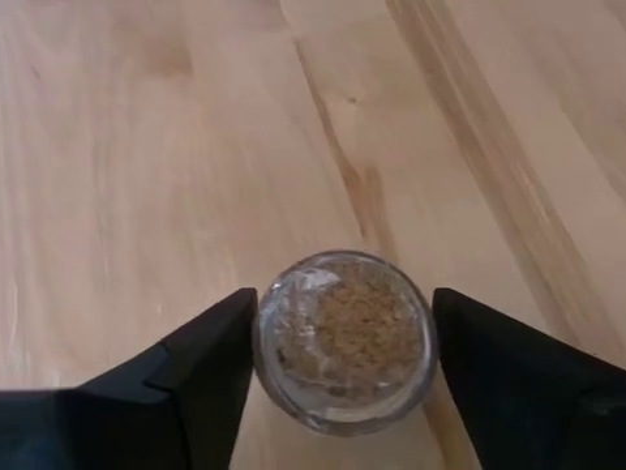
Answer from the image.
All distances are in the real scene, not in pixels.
Between the spot at pixel (537,110) and the spot at pixel (325,203), what's the distance?
Answer:
9.6 cm
Does the spot at pixel (103,317) or the spot at pixel (537,110) sit farther from the camera?
Answer:
the spot at pixel (537,110)
please estimate depth for the spot at pixel (224,204)
Answer:
15.8 cm
how far away is the spot at pixel (261,328) from the spot at pixel (510,46)
Answer:
17.1 cm
